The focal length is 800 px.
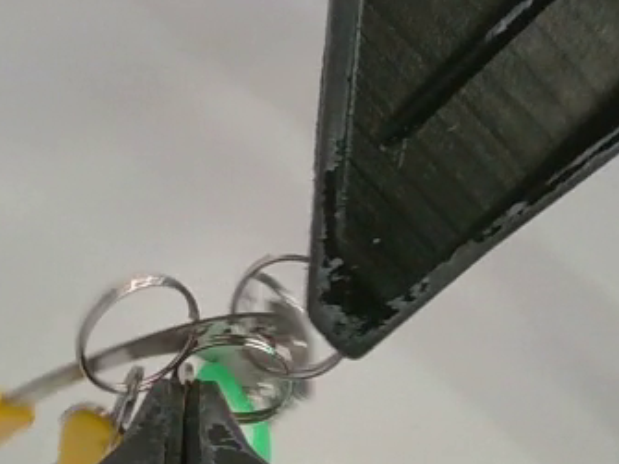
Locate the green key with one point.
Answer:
(241, 405)

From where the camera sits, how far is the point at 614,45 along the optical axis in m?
0.122

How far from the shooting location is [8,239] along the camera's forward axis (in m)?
0.404

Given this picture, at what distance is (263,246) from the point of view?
0.460 metres

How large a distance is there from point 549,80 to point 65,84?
0.446m

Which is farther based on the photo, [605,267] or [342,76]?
[605,267]

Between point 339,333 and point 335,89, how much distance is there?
0.126ft

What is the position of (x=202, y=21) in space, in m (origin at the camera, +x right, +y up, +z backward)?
(-0.085, 0.161, -0.625)

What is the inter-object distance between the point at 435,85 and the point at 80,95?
1.408ft

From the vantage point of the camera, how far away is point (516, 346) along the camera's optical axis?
464 millimetres

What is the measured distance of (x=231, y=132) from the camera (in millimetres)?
533

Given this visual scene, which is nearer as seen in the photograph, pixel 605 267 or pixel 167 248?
pixel 167 248

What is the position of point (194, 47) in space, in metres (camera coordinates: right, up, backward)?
(-0.086, 0.135, -0.596)

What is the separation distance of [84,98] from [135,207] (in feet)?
0.341

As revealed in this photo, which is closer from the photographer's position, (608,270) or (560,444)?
(560,444)

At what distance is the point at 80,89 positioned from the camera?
51.8cm

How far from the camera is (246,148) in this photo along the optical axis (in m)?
0.524

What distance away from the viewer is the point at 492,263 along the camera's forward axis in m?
0.514
